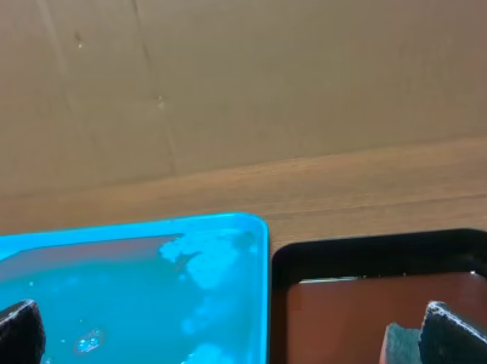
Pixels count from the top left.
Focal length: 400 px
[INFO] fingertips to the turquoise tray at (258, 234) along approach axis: 304 millimeters
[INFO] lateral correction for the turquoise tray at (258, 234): right
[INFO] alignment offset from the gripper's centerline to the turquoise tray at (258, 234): 30 millimeters to the right and 170 millimeters down
